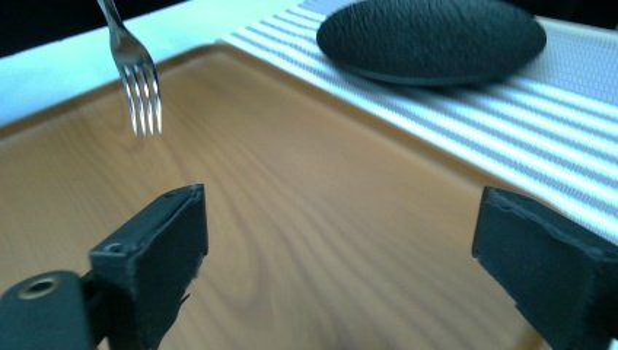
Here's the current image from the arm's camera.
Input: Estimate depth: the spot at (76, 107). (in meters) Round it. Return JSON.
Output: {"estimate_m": 0.30}
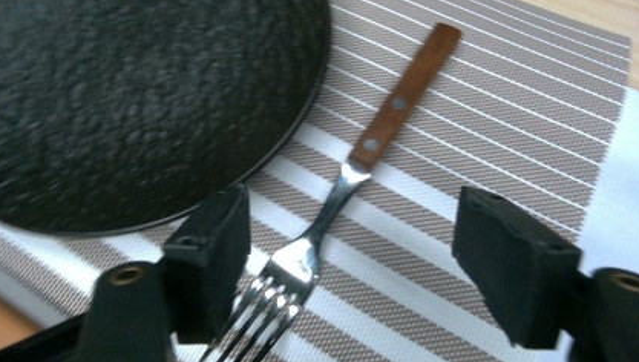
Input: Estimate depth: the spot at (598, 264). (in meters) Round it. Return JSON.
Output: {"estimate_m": 0.15}
